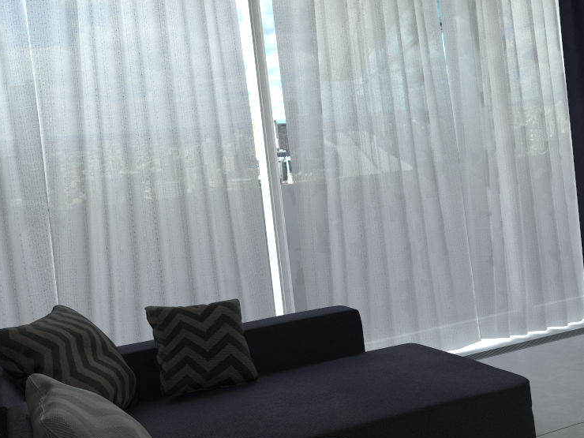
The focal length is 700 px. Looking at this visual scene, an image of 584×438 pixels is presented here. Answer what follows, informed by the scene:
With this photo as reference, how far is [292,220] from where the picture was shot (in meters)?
4.08

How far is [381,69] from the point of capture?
4.04m

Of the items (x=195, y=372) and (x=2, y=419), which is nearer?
(x=2, y=419)

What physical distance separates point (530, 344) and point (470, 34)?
191 cm

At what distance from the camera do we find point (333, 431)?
7.66 feet

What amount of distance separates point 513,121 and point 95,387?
3.10 metres

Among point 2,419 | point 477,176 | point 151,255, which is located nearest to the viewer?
point 2,419

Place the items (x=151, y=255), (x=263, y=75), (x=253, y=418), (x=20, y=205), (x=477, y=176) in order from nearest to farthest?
1. (x=253, y=418)
2. (x=20, y=205)
3. (x=151, y=255)
4. (x=263, y=75)
5. (x=477, y=176)

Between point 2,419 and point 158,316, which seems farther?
point 158,316

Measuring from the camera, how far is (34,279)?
3.37 meters

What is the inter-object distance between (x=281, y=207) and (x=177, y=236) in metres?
0.64

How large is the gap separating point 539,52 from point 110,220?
9.75 feet

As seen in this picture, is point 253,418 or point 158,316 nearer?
point 253,418

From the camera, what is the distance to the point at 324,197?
12.7 feet

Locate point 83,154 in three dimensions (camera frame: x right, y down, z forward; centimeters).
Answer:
(-102, -32, 338)

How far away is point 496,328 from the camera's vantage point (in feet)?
14.4

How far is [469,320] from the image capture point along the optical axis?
4304mm

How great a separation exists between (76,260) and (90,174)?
0.44 metres

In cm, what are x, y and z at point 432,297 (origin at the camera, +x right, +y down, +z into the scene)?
(83, 46, 418)

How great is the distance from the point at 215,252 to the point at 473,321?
1691mm

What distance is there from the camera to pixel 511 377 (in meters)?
2.72

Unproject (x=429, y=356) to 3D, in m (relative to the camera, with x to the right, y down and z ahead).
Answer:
(0.60, 0.59, 3.08)

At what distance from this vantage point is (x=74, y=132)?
3391 mm
